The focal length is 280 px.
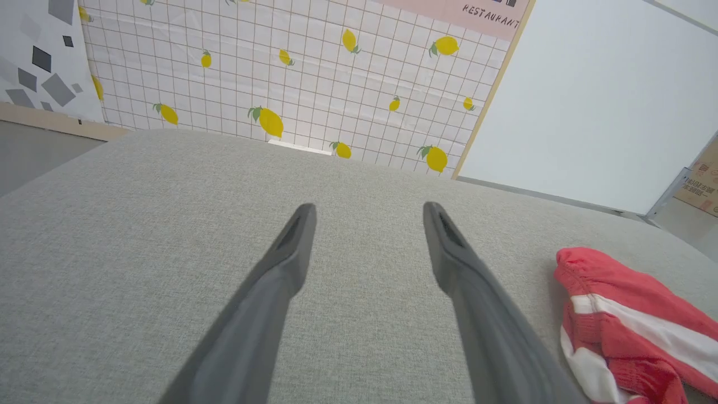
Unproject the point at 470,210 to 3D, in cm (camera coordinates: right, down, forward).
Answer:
(15.7, 2.7, 38.0)

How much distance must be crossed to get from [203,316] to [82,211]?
170mm

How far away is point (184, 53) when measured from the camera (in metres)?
0.794

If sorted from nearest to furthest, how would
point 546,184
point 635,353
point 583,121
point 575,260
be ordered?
1. point 635,353
2. point 575,260
3. point 583,121
4. point 546,184

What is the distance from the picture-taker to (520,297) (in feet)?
0.844

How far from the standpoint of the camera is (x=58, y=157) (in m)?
0.834

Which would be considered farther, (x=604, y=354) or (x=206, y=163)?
(x=206, y=163)

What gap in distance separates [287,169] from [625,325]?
0.370 metres

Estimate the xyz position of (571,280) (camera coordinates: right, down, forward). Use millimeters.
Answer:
(193, 81, 239)

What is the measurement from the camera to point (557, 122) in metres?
1.055

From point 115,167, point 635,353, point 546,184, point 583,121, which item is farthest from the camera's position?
point 546,184

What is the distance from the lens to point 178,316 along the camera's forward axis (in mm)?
179

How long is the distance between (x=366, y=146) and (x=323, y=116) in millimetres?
176

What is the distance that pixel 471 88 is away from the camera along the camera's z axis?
84.9 cm

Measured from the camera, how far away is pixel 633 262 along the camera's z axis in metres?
0.360

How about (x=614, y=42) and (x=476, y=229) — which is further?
(x=614, y=42)

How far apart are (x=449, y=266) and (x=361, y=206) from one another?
24.6 cm

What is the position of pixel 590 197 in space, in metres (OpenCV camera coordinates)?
(1.097, 0.031, 1.247)

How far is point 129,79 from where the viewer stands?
0.832 m

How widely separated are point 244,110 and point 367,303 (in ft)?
2.777

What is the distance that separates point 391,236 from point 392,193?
93 millimetres

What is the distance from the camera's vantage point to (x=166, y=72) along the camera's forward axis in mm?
822

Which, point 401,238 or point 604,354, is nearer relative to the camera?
point 604,354
